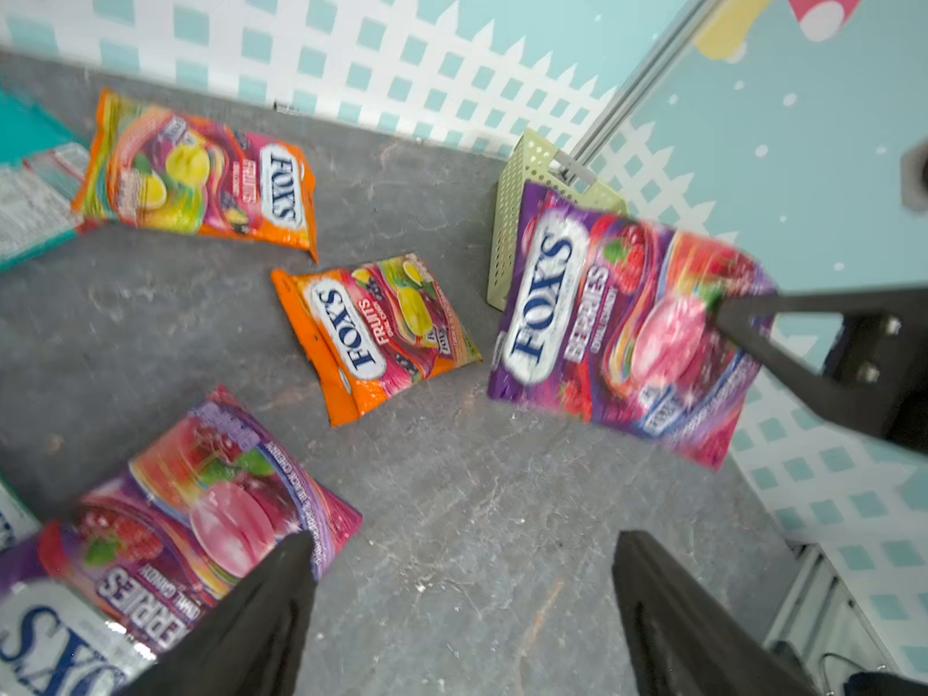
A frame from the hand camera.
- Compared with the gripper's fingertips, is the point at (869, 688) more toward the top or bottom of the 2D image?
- The point at (869, 688) is nearer the bottom of the 2D image than the gripper's fingertips.
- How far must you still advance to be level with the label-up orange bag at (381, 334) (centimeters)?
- Around 25.5 centimeters forward.
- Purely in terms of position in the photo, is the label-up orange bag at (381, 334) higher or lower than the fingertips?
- The label-up orange bag at (381, 334) is higher in the photo.
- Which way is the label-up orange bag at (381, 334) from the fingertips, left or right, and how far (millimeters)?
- Roughly 70 millimeters left for the label-up orange bag at (381, 334).
